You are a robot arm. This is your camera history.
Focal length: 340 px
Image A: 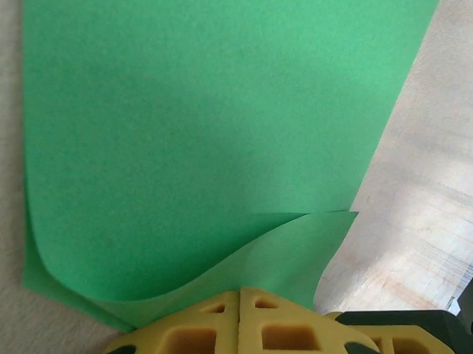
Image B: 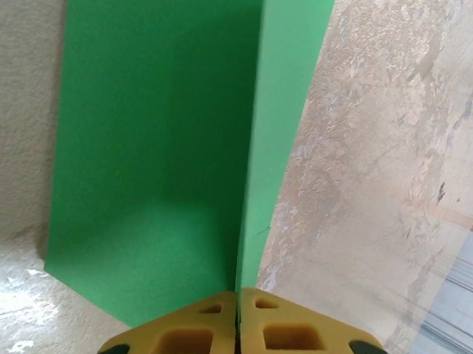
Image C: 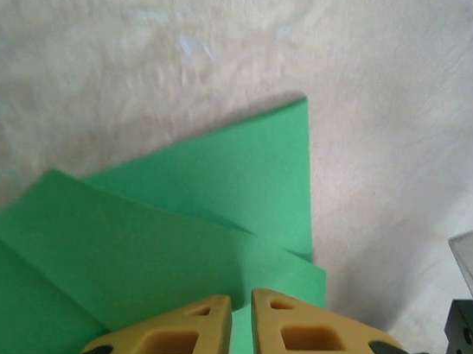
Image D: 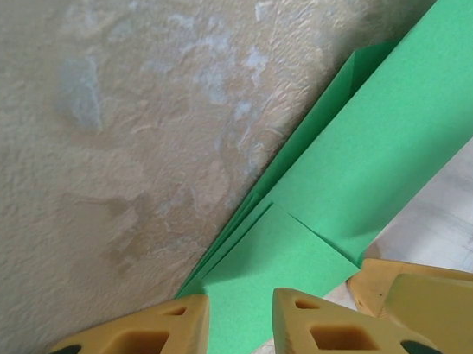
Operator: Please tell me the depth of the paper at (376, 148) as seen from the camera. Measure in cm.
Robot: 11.3 cm
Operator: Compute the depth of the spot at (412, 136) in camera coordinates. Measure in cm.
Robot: 12.5 cm
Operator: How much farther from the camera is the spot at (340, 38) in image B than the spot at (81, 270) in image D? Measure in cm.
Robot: 8.6 cm
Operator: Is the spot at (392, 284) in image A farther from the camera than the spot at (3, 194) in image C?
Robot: yes
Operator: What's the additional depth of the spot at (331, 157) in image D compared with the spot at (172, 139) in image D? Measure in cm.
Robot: 3.4 cm
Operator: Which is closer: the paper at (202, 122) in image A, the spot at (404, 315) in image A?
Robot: the paper at (202, 122) in image A
